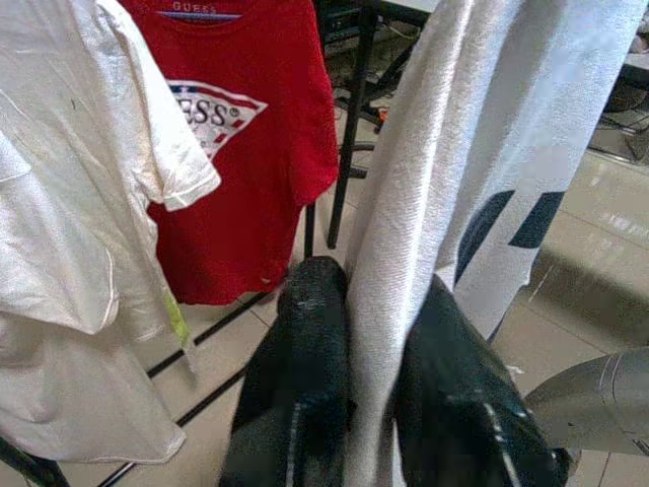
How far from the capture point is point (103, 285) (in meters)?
0.47

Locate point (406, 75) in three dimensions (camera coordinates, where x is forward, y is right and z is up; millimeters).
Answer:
(73, 14, 30)

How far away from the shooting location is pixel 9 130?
40.4 cm

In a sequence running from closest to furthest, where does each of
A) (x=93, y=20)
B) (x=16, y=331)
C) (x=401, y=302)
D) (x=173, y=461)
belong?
(x=401, y=302), (x=93, y=20), (x=16, y=331), (x=173, y=461)

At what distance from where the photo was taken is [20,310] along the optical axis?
438 mm

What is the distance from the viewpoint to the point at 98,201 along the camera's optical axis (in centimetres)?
45.6

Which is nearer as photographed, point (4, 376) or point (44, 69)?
point (44, 69)

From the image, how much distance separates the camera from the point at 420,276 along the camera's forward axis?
0.07 meters

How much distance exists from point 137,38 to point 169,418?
727mm

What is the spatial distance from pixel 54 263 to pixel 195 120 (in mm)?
268

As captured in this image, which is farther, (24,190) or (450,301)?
(24,190)

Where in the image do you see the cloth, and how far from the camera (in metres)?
(406, 255), 0.065 metres

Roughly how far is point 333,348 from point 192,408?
97.1cm

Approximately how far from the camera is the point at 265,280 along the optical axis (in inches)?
34.42

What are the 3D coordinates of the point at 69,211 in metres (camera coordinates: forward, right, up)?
(0.449, -0.284, 0.035)

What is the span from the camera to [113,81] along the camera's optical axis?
1.202ft

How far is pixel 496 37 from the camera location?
63 mm

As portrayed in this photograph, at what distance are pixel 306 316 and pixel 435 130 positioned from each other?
0.116ft
